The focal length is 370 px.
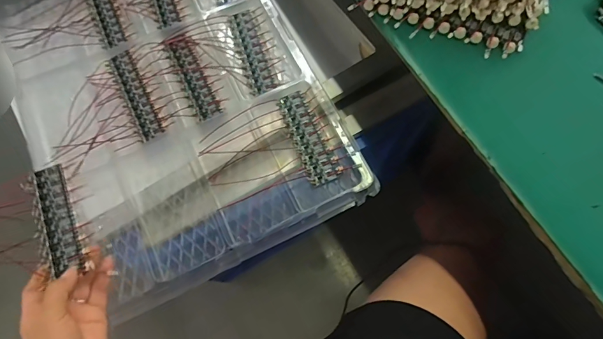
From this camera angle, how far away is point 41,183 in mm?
431

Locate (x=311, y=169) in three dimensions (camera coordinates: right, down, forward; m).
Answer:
(0.013, 0.000, 0.489)

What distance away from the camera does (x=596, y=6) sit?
370mm

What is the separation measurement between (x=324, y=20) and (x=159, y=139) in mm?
315

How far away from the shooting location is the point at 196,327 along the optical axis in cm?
92.8

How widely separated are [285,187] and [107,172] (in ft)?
0.793

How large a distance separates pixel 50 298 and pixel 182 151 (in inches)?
9.06

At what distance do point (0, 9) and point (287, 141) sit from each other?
0.519 meters

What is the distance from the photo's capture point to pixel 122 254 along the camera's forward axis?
476mm

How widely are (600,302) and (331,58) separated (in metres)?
0.439

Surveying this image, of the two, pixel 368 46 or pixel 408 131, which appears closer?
pixel 368 46

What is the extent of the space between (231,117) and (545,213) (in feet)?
1.275

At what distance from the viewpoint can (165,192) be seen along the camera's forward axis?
0.500 metres

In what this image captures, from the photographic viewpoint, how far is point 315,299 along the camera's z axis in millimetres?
966

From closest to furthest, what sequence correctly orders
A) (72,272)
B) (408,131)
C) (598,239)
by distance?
(598,239)
(72,272)
(408,131)

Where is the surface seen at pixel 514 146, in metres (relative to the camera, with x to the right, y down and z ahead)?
(0.196, -0.021, 0.344)

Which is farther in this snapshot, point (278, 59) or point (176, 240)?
point (278, 59)

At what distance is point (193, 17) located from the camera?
22.85 inches

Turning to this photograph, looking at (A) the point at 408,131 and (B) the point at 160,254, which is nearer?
(B) the point at 160,254

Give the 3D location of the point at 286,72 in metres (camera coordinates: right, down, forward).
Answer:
(-0.022, -0.143, 0.549)

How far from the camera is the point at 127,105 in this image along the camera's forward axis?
534 mm

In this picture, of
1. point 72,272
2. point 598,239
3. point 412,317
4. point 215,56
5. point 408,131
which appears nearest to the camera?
point 598,239

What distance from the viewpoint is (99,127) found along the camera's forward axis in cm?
52.2
